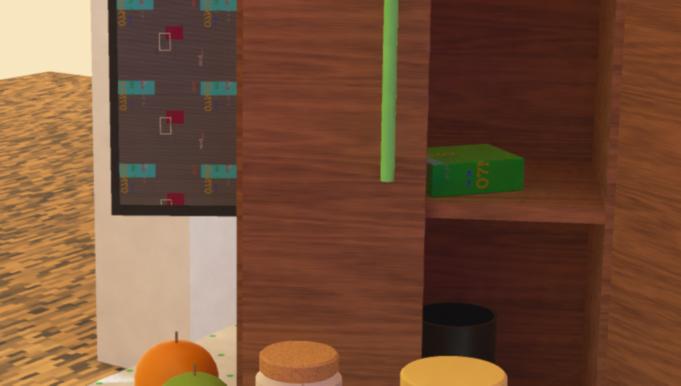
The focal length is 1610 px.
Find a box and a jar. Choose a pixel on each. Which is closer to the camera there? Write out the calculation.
Box: pixel (472, 170), depth ≈ 133.7 cm
Jar: pixel (299, 365), depth ≈ 121.0 cm
Compare the depths: 121.0 < 133.7
Closer: jar
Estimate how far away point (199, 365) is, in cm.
142.7
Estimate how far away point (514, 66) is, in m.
1.471
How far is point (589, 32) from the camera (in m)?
1.458
